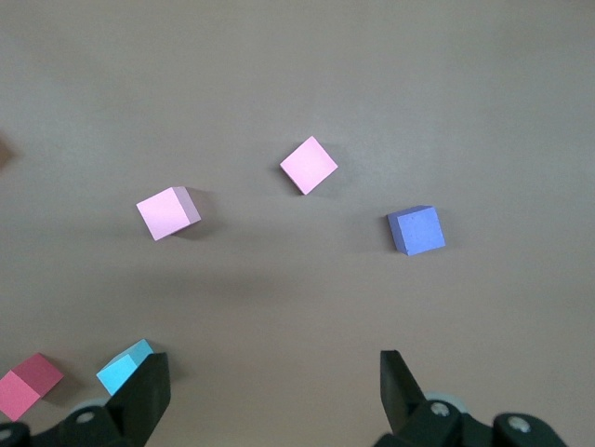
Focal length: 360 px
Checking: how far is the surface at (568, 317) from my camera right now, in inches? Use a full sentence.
Looking through the camera, the surface at (568, 317) is about 23.7in away.
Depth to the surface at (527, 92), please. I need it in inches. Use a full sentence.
The estimated depth of the surface at (527, 92) from the camera is 22.1in.
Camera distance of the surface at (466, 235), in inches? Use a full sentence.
From where the picture was taken, the surface at (466, 235) is about 23.0in away.
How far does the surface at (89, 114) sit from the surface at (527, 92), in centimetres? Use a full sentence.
The segment joining the surface at (527, 92) and the surface at (89, 114) has a length of 68.9cm.
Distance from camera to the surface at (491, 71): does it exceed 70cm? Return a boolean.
false
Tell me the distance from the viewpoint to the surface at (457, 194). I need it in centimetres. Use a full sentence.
From where the picture was taken, the surface at (457, 194) is about 57.8cm away.
